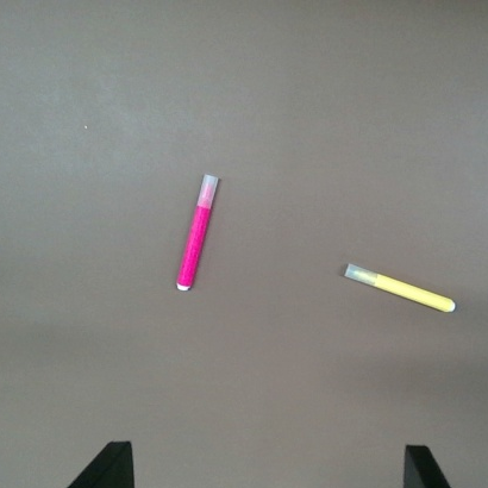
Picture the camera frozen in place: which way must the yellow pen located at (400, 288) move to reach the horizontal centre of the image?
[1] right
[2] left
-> 2
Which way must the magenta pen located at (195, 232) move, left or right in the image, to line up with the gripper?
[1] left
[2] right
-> 2
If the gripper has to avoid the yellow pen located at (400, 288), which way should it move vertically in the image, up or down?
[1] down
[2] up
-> 1
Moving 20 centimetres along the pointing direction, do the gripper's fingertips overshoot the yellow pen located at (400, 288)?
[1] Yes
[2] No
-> 2
